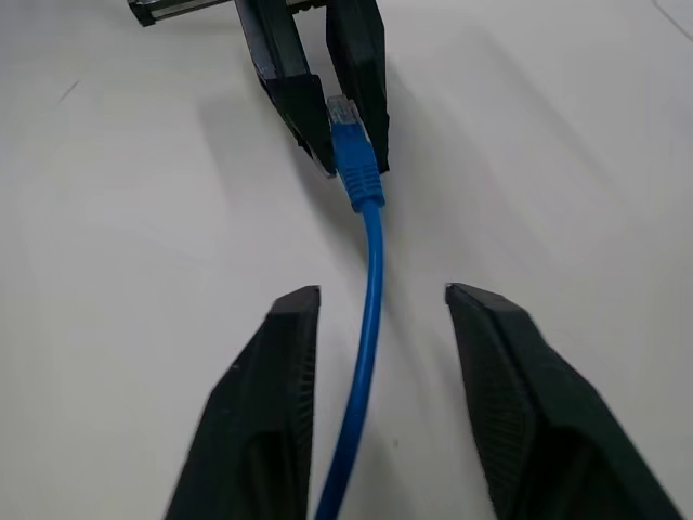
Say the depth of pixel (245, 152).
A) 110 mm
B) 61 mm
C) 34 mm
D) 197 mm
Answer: D)
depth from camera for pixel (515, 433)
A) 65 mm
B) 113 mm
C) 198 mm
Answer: A)
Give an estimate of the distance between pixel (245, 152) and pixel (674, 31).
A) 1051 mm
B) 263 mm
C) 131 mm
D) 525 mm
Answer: B)
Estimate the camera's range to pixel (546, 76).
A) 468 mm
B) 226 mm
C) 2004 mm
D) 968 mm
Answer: B)
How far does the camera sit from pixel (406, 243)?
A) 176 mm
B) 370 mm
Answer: A)
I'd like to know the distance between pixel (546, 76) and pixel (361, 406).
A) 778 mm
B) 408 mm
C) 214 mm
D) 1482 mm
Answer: C)
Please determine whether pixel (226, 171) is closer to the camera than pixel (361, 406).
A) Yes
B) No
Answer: B)
